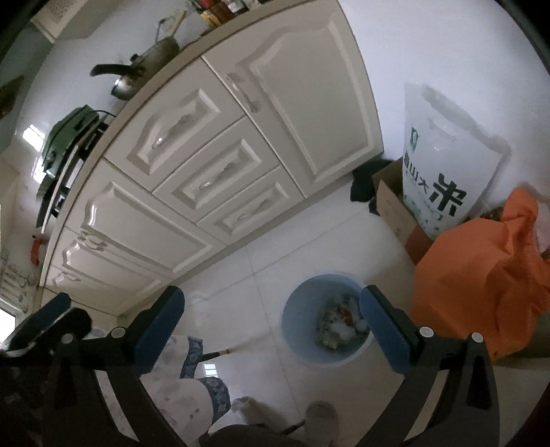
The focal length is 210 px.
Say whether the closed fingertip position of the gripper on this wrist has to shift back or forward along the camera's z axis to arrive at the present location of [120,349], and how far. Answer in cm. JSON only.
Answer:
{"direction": "back", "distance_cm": 7.3}

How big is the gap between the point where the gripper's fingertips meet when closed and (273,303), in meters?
0.752

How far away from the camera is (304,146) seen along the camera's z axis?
0.689 meters

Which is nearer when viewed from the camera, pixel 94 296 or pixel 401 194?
pixel 401 194

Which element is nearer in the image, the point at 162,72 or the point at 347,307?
the point at 162,72

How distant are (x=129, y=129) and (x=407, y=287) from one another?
996mm

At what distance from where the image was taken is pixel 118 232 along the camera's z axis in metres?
0.700

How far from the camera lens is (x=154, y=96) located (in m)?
0.415

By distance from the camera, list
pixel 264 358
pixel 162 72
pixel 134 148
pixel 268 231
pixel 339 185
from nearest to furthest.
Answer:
pixel 162 72 → pixel 134 148 → pixel 264 358 → pixel 339 185 → pixel 268 231

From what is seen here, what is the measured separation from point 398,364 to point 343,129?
2.476 ft

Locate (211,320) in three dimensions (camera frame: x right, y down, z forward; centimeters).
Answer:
(-28.7, 46.3, 93.5)

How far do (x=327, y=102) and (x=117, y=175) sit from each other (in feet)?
2.325

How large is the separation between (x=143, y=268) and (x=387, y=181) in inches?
44.19

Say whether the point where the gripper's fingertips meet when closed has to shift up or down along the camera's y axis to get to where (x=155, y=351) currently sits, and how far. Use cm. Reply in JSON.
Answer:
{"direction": "down", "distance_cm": 2.1}

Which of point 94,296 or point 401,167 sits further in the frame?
point 94,296

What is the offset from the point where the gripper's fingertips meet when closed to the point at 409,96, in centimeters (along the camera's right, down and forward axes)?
(30.0, -31.3, 19.0)

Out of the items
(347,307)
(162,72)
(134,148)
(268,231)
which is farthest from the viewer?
(268,231)

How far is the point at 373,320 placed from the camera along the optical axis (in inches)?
3.65

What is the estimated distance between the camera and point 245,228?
0.918 m

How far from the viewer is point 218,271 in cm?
103.5

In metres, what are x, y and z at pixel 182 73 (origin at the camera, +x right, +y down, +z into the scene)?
(-0.220, -0.377, 0.396)

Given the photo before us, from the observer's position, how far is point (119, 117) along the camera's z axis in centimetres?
41.3

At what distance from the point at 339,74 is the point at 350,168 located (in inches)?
16.21

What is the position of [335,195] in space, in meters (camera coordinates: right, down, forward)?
(0.292, -0.132, 0.910)

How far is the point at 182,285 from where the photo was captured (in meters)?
1.119

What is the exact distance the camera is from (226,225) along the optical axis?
34.05 inches

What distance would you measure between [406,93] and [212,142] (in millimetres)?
537
